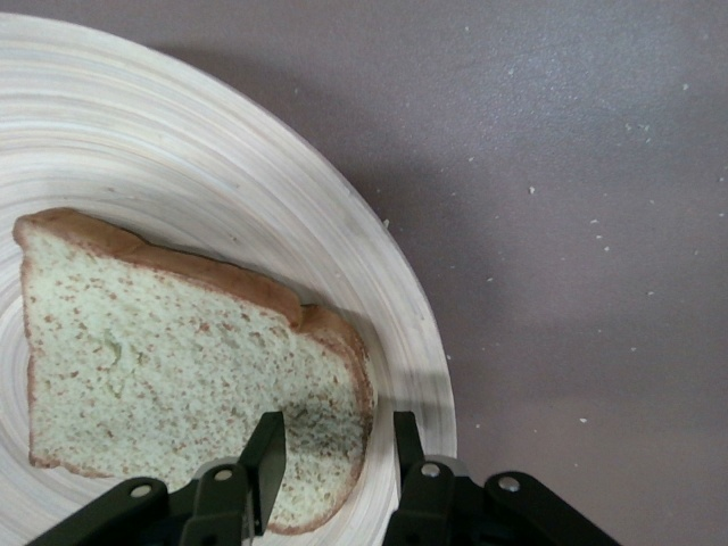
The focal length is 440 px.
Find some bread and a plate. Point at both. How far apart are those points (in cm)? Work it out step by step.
Bread: pixel (163, 349), depth ≈ 16.2 cm
Plate: pixel (120, 133), depth ≈ 14.9 cm
Gap across the image ≈ 7.6 cm
Depth gap = 16.2 - 14.9 = 1.3 cm
Total distance = sqrt(gap across the image^2 + depth gap^2) = sqrt(7.6^2 + 1.3^2) = 7.7 cm
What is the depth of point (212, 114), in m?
0.136
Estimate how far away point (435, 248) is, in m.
0.183
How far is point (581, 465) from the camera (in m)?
0.203
